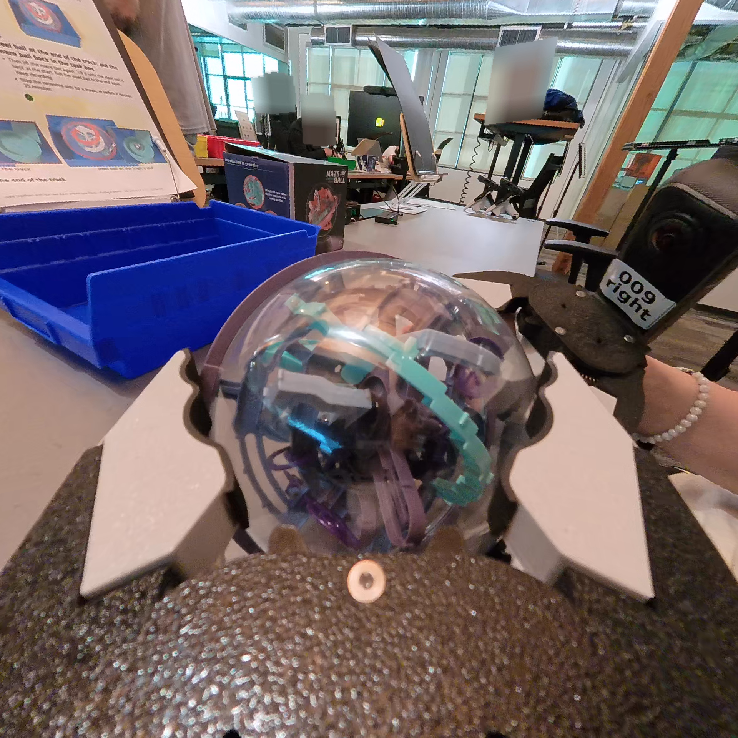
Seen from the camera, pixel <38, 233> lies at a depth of thirty-three centimetres.
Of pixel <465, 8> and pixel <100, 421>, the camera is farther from pixel <465, 8>.
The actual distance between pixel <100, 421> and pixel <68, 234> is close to twenty-six centimetres.
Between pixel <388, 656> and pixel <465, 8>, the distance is seven hundred thirteen centimetres.
